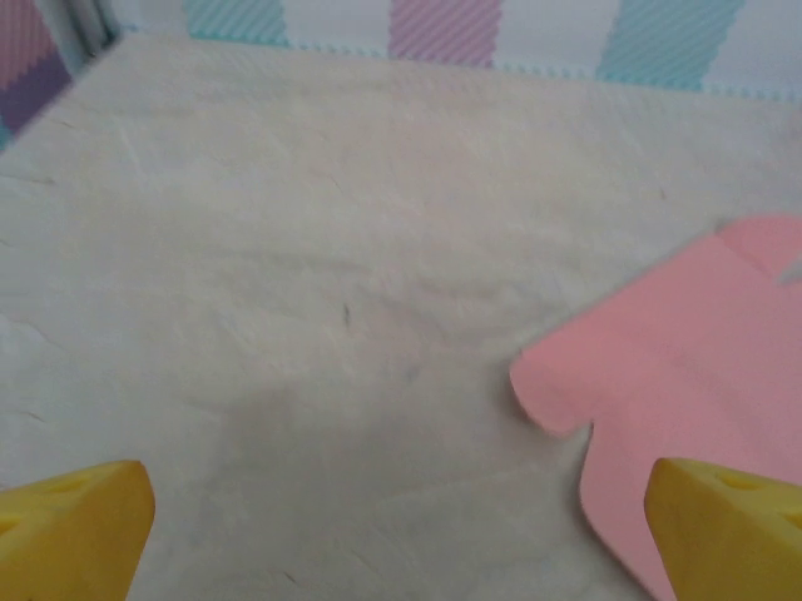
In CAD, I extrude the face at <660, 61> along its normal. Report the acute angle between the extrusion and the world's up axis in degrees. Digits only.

87

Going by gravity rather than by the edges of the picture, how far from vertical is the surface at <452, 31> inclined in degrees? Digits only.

4

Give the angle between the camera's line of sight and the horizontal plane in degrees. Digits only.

51

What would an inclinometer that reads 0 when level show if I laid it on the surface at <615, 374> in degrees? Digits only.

1

